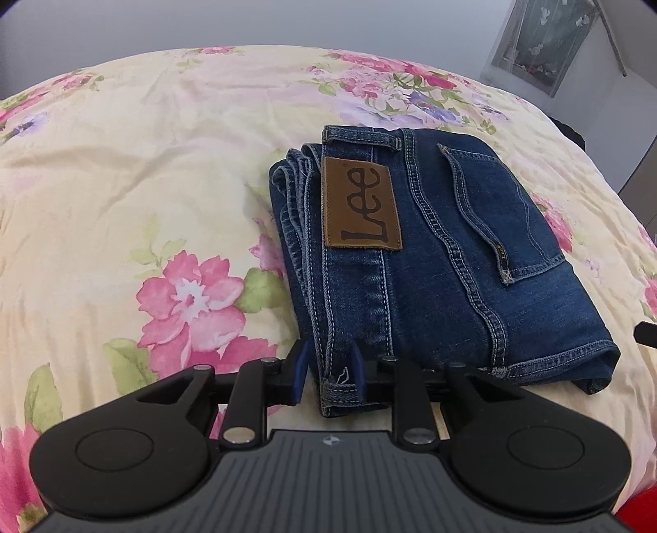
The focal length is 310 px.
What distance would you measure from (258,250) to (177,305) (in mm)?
68

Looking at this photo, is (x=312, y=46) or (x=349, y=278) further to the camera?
(x=312, y=46)

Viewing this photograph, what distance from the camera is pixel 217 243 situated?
20.5 centimetres

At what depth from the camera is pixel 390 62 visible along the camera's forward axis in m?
0.52

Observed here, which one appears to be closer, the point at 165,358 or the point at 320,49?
the point at 165,358

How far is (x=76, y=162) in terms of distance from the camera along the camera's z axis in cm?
21.3

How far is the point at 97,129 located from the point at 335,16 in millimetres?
1506

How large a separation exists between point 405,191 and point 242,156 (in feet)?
0.51

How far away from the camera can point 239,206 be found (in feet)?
0.75

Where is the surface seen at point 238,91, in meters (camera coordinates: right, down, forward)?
(-0.119, -0.240, 0.338)

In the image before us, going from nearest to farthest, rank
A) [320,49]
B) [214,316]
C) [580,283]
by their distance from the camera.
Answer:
[214,316] < [580,283] < [320,49]

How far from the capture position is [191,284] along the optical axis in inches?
7.15

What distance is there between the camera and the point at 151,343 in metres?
0.15

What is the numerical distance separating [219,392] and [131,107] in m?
0.38

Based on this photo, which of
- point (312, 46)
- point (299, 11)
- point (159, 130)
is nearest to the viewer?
point (159, 130)

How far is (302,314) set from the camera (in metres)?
0.17

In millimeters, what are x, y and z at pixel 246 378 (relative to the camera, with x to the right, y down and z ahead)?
(-25, 32, 88)

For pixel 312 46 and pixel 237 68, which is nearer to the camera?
pixel 237 68

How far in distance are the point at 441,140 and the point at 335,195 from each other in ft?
0.43

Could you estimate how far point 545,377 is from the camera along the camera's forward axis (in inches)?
6.25

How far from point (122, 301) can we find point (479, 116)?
0.58 meters

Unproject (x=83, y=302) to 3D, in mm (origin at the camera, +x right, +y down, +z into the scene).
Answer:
(-160, 19, 152)

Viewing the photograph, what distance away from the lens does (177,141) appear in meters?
0.26
